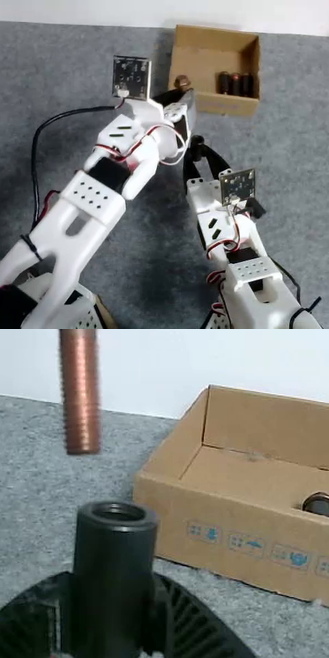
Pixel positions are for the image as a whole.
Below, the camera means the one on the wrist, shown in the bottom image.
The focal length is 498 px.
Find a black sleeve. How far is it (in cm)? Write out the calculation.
Pixel: (113, 580)
Edges: (71, 575), (153, 594)
Size in the image = sqrt((153 - 71)^2 + (594 - 575)^2) = 84 px
Physical size: about 2.0 cm
Depth = focal length * physical size / size in the image = 498 * 2.0 / 84 = 11.9 cm
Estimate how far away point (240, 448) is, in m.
0.399
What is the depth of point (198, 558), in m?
0.278
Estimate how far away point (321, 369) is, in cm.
40.1
